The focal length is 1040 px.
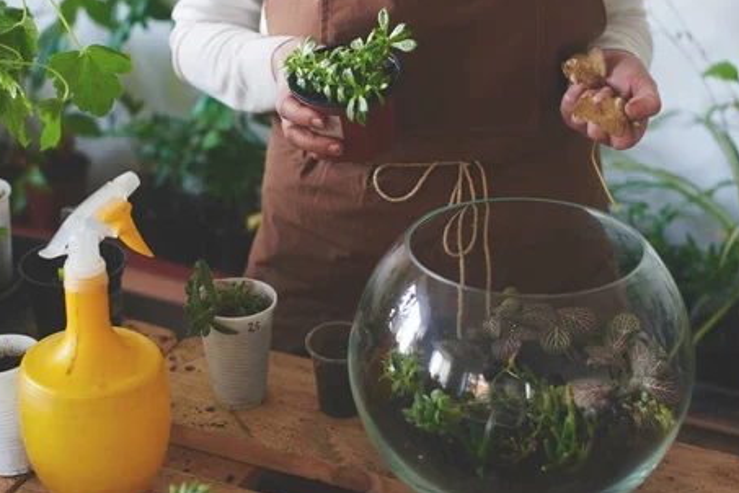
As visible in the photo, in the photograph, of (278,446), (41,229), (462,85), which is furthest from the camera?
(41,229)

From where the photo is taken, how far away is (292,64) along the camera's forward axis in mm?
1213

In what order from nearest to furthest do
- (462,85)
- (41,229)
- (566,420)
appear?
(566,420) → (462,85) → (41,229)

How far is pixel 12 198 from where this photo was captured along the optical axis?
9.21 feet

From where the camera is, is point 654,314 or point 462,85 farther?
point 462,85

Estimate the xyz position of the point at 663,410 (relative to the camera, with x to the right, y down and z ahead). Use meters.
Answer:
(0.27, 0.15, 0.97)

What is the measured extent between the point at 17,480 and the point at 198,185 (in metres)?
1.73

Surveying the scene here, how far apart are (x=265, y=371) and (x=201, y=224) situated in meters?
1.56

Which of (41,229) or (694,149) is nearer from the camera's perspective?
(694,149)

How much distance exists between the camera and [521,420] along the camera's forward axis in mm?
928

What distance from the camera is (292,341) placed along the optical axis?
1537 millimetres

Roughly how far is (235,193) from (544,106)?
1.41 m

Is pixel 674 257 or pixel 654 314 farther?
pixel 674 257

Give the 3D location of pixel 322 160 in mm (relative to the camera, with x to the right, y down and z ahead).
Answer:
(-65, -118, 1439)

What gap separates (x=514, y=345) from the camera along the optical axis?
0.94m

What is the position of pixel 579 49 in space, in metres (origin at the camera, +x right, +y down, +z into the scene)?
(0.29, -0.27, 1.43)

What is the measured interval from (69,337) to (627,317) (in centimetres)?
53

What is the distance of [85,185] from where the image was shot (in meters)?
2.97

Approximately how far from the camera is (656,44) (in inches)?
94.0

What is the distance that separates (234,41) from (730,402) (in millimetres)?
1442

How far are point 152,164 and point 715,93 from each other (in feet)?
4.97

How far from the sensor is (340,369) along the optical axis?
1.17 meters

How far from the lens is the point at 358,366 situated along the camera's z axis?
1.03 metres
